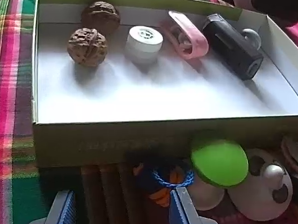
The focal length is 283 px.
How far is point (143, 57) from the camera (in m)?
0.212
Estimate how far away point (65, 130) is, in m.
0.124
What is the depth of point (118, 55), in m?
0.219
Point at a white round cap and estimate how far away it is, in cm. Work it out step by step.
Location: (143, 44)
Endpoints: (126, 42), (160, 50)
Apparent span = √((160 − 126)² + (50 − 42)²) = 35 px
Physical span ≈ 2.7 cm
Depth = focal length × physical span / apparent span = 283 × 2.7 / 35 = 21.8 cm
